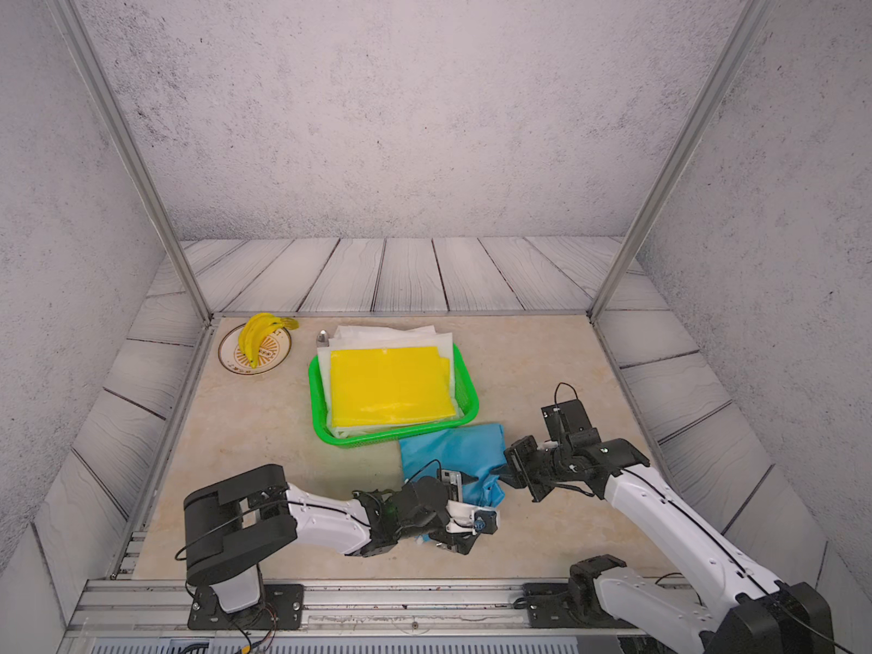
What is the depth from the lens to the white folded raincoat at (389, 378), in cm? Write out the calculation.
Edges: (383, 325), (395, 432)
Real size ≈ 26.7 cm
Size in the image = sqrt((395 - 383)^2 + (432 - 325)^2) = 108 px
Focal length ≈ 410 px
Distance from the camera = focal length * real size / size in the image = 410 * 26.7 / 108 = 101.4 cm
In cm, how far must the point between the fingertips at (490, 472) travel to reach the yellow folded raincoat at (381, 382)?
31.0
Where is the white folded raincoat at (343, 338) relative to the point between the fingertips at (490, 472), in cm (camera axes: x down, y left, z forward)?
-26.5, 30.5, 20.7
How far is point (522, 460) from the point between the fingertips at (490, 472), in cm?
10.4
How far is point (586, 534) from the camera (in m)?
0.834
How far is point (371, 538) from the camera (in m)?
0.600
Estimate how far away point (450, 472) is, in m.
0.746
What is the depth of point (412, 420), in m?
0.902
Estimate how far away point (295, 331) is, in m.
1.190
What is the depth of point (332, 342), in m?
1.014
